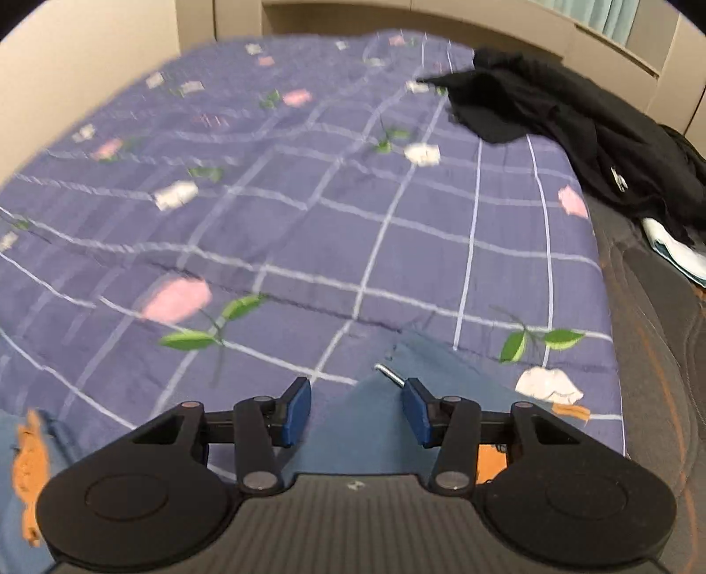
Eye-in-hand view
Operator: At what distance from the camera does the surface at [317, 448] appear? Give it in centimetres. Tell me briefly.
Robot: Maybe 15.3 cm.
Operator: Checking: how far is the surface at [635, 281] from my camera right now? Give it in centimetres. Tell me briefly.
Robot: Roughly 30.3 cm from the viewpoint.
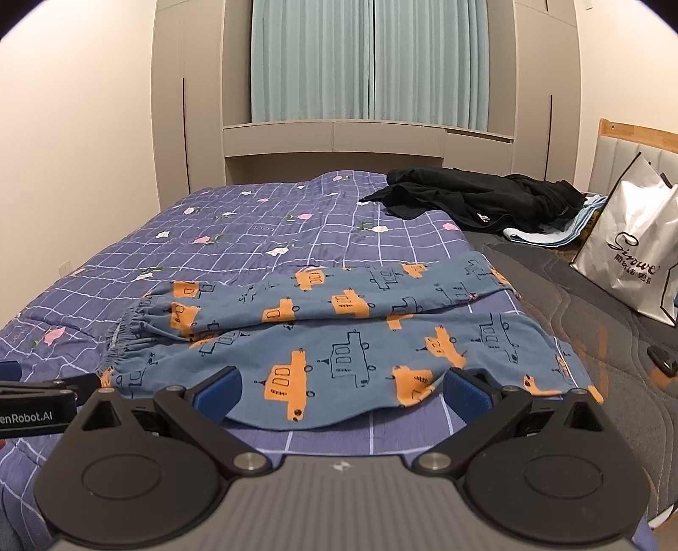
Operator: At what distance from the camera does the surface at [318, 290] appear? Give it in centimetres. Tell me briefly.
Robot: Maybe 45.3 cm.
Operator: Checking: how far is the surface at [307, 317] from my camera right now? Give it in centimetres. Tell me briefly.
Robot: Roughly 38.8 cm from the viewpoint.
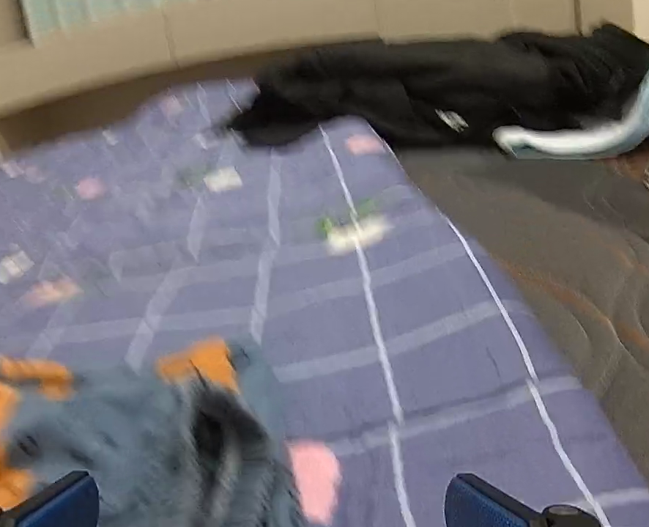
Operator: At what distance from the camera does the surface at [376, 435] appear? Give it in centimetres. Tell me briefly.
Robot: Maybe 22.6 cm.
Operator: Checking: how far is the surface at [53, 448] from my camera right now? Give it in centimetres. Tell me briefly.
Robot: Roughly 18.6 cm from the viewpoint.
